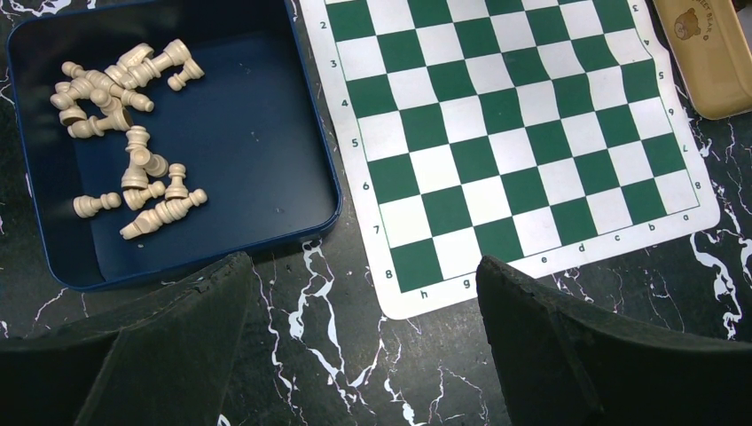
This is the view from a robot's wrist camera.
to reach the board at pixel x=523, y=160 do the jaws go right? yes
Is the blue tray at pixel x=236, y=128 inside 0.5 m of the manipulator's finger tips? yes
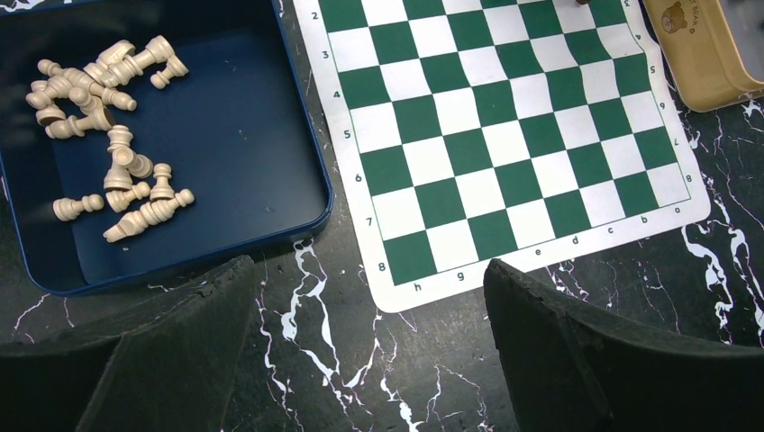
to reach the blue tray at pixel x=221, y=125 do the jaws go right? no
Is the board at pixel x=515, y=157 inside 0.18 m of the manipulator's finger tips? no
